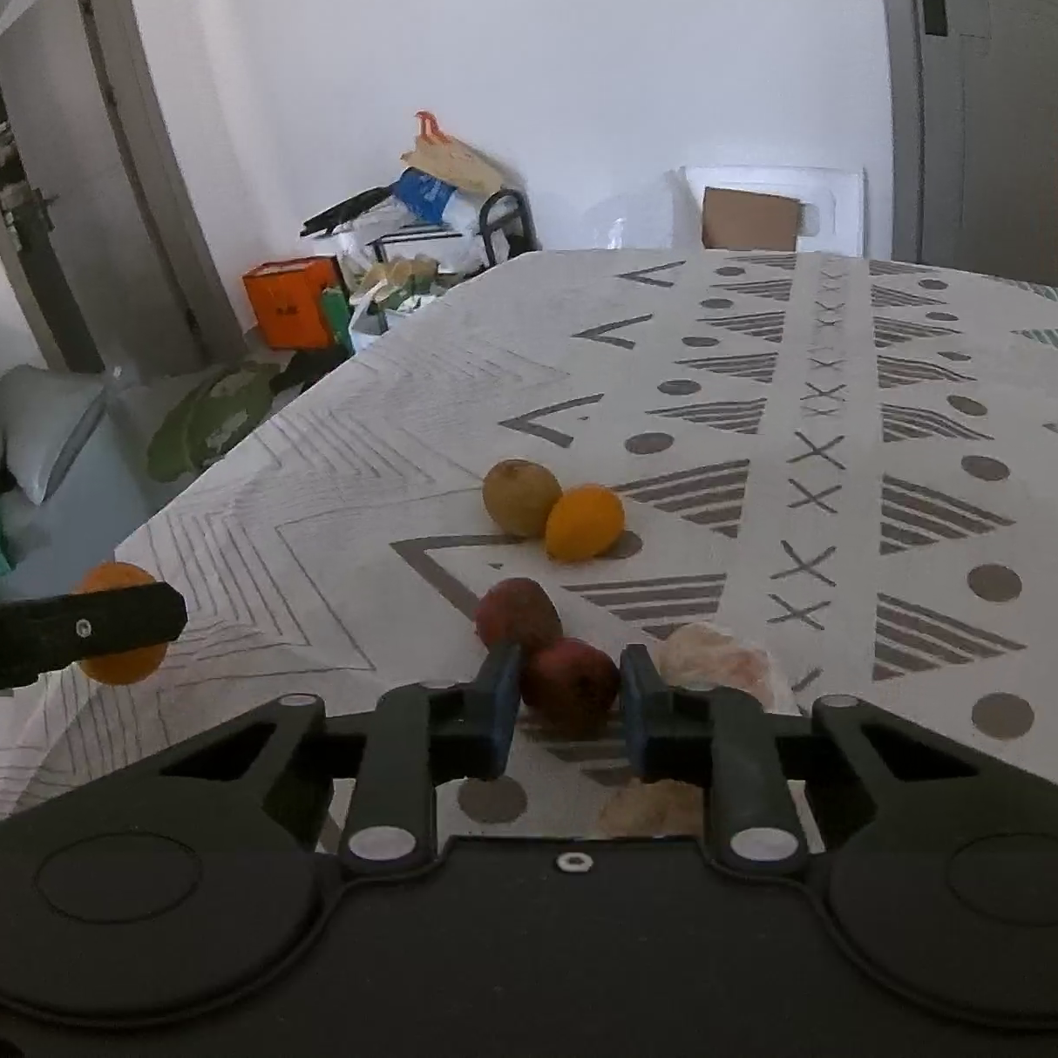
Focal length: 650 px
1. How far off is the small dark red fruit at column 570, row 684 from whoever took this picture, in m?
around 0.128 meters
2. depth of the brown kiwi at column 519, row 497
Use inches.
around 8.6 inches
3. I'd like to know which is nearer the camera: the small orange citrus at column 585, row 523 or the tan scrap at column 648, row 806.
the tan scrap
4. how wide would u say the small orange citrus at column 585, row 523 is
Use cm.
around 2.6 centimeters
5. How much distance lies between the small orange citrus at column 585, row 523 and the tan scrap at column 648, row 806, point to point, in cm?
around 9.7 centimeters
